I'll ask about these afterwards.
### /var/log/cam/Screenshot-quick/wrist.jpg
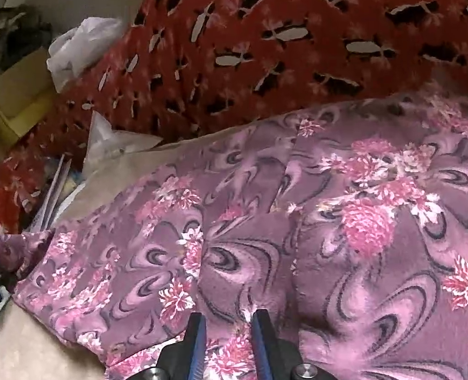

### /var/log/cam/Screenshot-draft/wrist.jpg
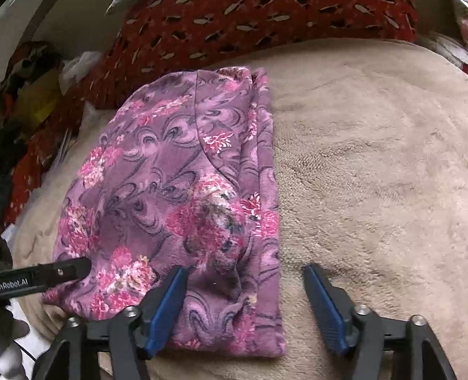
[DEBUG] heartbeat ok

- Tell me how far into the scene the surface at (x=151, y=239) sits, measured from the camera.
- 12.4 cm
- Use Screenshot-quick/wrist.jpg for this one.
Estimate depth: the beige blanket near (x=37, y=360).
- 15.2 cm
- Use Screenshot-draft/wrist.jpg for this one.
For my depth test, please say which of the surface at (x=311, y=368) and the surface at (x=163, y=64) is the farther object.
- the surface at (x=163, y=64)
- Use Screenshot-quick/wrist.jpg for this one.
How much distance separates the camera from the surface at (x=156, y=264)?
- 15.9 cm
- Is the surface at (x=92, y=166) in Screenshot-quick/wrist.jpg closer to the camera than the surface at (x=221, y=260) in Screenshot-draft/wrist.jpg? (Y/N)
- N
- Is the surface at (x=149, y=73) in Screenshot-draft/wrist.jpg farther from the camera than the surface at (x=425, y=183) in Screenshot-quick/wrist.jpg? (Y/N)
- Y
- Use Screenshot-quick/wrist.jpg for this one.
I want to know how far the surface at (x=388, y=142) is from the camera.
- 14.1 cm
